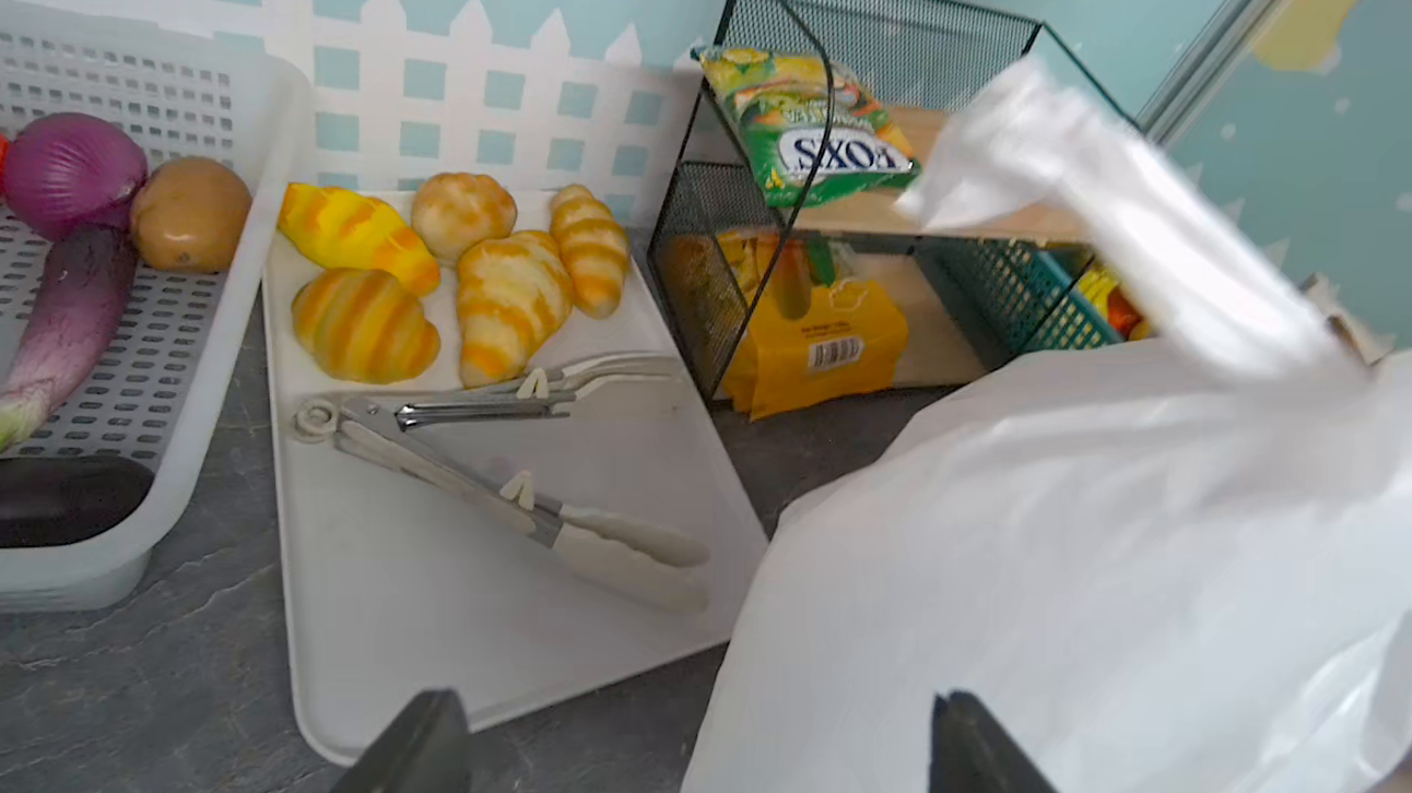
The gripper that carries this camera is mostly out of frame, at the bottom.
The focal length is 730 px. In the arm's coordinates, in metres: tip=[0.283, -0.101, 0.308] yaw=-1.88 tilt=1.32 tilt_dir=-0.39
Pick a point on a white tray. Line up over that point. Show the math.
White tray: at (426, 598)
Going straight down, the gripper lands: below the picture
Error right in the picture: about -0.050 m
Error up in the picture: about 0.163 m
Picture right, in the arm's axes = (cos(yaw), sin(yaw)) = (cos(-1.88), sin(-1.88)) = (-0.304, -0.953)
Picture up, in the arm's axes = (-sin(yaw), cos(yaw)) = (0.953, -0.304)
Move = error right * picture right + error up * picture up = -0.050 * (-0.304, -0.953) + 0.163 * (0.953, -0.304) = (0.171, -0.002) m
New position = tip + move = (0.283, -0.101) + (0.171, -0.002) = (0.454, -0.103) m
Distance to move = sqrt(0.171^2 + (-0.002)^2) = 0.171 m
Lined up before moving (within 0.02 m)? 0.171 >= 0.02, so no
